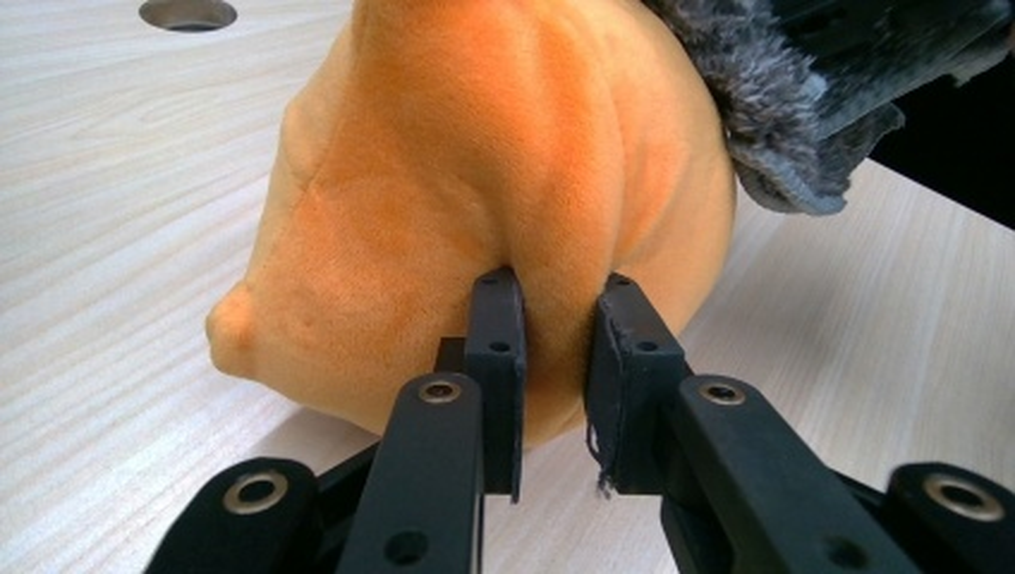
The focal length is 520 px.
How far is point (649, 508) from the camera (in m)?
0.157
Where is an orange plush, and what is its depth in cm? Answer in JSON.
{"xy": [501, 130], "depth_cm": 8.8}
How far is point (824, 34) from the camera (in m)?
0.129
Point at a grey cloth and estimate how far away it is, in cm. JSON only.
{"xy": [807, 113], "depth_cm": 13.5}
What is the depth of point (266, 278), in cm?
10.8
